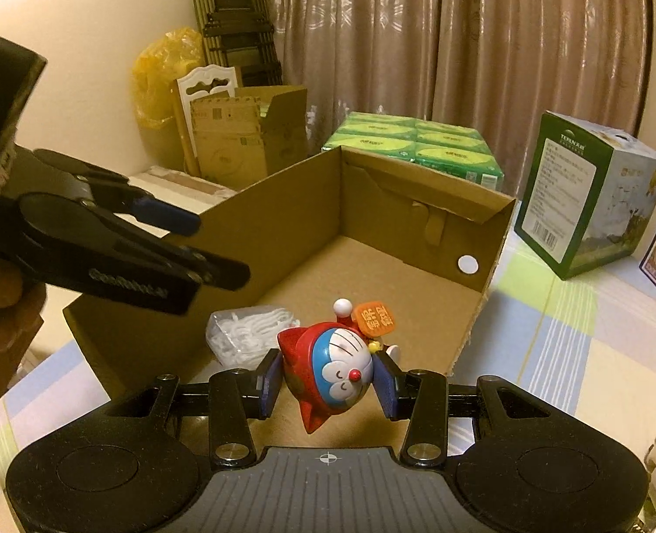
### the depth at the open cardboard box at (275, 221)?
Around 32.8 centimeters.

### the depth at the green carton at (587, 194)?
Around 30.5 centimeters.

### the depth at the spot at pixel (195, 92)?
Around 116.4 centimeters.

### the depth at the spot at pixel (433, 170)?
Around 31.5 centimeters.

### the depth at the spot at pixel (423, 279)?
Around 37.7 centimeters.

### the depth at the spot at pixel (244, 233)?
Around 29.7 centimeters.

